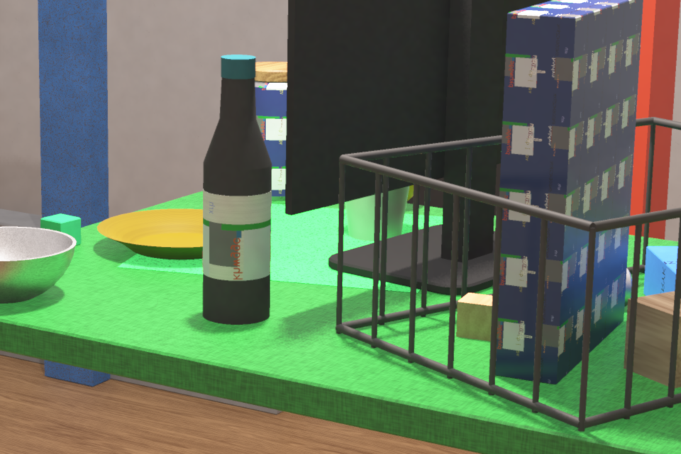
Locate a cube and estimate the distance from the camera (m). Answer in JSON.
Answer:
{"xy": [474, 316], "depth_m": 1.483}

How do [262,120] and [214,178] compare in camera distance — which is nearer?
[214,178]

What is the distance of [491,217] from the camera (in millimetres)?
1732

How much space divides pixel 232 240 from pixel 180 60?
11.175 ft

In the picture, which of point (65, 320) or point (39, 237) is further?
point (39, 237)

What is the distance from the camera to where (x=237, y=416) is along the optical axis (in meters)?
3.497

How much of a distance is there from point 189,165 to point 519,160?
3.607 metres

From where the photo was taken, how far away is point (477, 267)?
1684 millimetres

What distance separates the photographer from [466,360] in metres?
1.428

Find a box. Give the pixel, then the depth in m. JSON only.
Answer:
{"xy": [566, 174], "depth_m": 1.331}

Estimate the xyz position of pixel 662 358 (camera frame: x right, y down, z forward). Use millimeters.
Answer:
(256, 104, 1375)

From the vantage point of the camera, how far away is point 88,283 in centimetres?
163.7

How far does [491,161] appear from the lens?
1.716m

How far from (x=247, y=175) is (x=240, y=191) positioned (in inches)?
0.60

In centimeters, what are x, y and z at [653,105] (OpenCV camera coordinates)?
(54.6, -21.2, 302.0)

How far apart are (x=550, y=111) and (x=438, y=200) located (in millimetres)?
2738

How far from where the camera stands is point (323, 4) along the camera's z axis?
1.511 metres

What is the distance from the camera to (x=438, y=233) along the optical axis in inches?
71.62

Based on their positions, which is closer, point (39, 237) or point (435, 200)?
point (39, 237)
